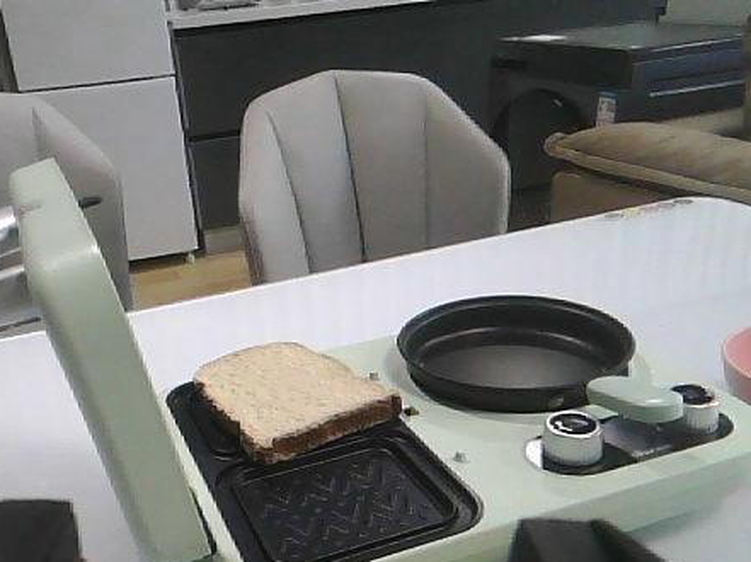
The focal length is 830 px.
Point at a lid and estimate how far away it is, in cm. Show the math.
Location: (70, 280)
Edge pixels: (69, 380), (138, 352)
Apparent size = sqrt((138 - 69)**2 + (380 - 352)**2) = 74 px
Actual size ~ 3.0 cm
Distance from the camera = focal length * actual size / apparent size = 830 * 3.0 / 74 = 33.6 cm
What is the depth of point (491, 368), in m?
0.62
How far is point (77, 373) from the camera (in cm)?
33.5
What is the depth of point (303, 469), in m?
0.52
